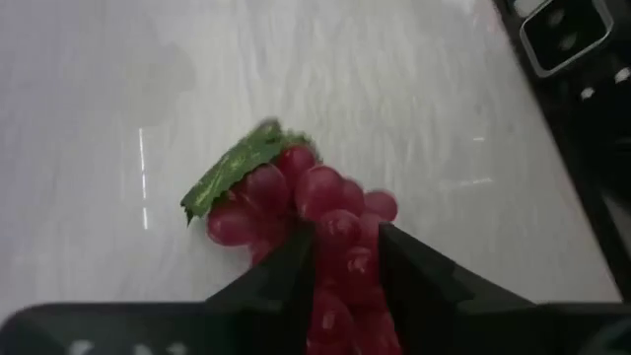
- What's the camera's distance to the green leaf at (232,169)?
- 4.6 in
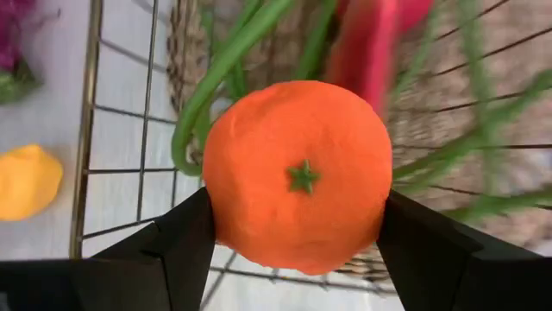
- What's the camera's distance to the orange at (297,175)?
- 3.4 in
